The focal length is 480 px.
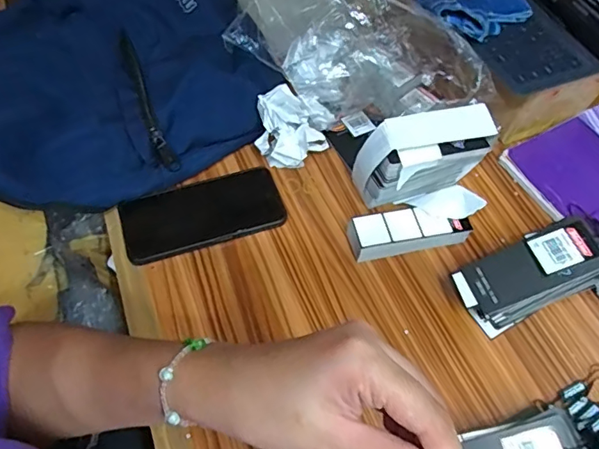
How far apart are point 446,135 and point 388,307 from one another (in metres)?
0.18

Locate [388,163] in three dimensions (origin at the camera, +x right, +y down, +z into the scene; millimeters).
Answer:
(89, -62, 490)

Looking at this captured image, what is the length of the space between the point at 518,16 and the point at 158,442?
584 millimetres

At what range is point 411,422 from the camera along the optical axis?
0.676 feet

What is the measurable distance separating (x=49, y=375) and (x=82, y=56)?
458 mm

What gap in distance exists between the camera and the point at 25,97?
0.54m

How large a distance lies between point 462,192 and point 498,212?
0.320 ft

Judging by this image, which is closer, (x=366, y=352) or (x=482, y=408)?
(x=366, y=352)

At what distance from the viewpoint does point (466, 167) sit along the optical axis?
1.817 feet

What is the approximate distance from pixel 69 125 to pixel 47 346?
1.050ft

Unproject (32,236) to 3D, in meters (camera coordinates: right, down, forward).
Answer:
(-0.281, 0.013, 0.497)

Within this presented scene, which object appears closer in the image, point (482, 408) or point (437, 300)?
point (482, 408)

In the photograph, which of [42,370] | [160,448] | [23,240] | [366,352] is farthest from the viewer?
[23,240]

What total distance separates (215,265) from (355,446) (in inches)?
12.64

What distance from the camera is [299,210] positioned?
0.54m

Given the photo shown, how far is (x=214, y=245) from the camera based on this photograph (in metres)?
0.51

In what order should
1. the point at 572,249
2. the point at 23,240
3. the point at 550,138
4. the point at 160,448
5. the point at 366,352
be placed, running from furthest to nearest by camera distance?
the point at 550,138 → the point at 23,240 → the point at 572,249 → the point at 160,448 → the point at 366,352

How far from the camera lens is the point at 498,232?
1.813 feet

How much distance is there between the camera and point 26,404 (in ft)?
0.99

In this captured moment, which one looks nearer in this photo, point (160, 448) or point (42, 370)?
point (42, 370)

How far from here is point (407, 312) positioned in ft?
1.64

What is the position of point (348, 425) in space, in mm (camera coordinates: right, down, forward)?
(21, 88, 214)

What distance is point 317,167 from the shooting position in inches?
22.59
